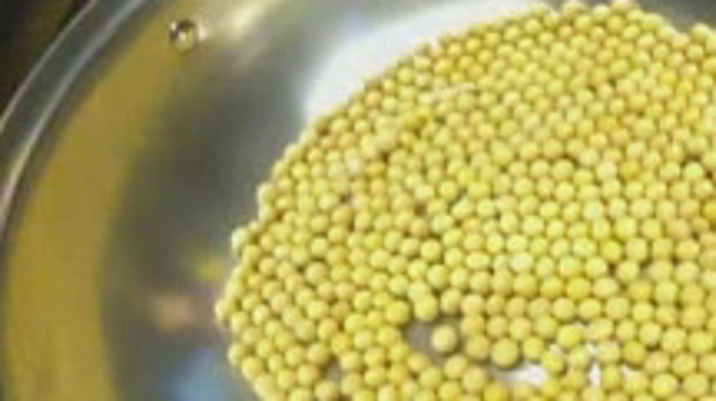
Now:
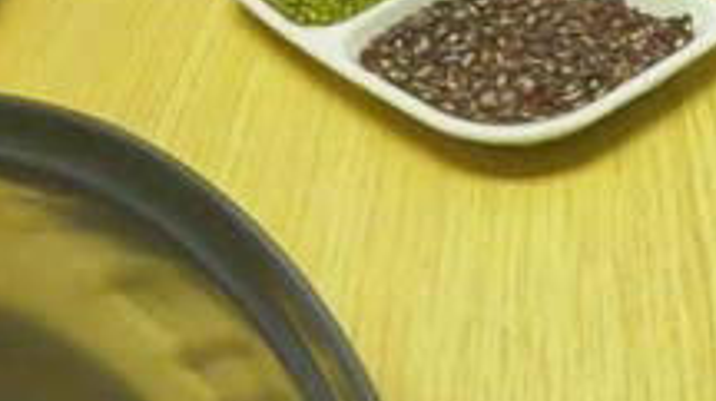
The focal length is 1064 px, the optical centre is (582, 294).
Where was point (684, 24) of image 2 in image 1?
out of view
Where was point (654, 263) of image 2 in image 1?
out of view
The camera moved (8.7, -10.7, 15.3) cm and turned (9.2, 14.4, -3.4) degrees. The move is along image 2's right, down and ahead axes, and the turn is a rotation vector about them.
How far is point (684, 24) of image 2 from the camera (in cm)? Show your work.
In image 1: out of view, so can't triangulate
Depth by eye: about 28.3 cm
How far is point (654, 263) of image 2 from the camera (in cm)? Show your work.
In image 1: out of view, so can't triangulate
Depth by eye: about 24.4 cm
